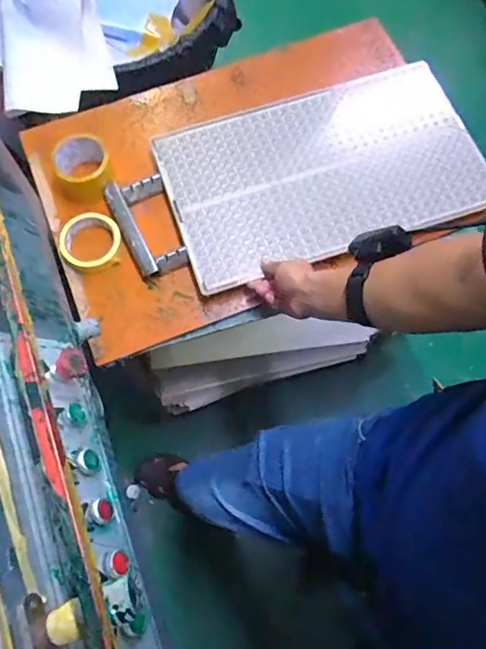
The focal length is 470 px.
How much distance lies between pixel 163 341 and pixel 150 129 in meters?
0.402

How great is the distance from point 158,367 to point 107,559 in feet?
2.314

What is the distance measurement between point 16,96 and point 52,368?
2.453 feet

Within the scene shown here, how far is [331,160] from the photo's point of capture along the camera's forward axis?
0.811m

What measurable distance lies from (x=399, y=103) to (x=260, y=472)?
65.5 cm

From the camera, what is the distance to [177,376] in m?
1.181

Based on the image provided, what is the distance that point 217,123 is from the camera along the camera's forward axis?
840 millimetres

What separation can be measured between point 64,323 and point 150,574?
83.1cm

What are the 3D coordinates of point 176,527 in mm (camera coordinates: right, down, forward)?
(-178, 540, 1211)

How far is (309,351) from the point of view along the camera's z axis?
1183 mm

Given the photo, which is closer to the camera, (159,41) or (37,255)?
(37,255)

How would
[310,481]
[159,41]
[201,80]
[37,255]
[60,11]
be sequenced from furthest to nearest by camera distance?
[159,41]
[60,11]
[201,80]
[37,255]
[310,481]

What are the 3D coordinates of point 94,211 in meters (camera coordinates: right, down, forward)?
(-0.248, -0.186, 0.797)

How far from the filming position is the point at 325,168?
2.640ft

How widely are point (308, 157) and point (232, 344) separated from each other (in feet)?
1.608

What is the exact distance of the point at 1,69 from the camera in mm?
1025

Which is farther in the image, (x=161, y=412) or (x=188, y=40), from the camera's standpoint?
(x=161, y=412)

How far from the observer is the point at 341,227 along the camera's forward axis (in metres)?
0.761

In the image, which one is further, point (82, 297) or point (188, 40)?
point (188, 40)

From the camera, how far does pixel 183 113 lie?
0.885 m

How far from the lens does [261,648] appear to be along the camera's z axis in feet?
3.575

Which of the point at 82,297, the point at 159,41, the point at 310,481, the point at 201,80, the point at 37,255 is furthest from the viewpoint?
the point at 159,41

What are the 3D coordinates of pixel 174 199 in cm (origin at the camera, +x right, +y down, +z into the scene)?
(-11.1, -19.9, 77.9)
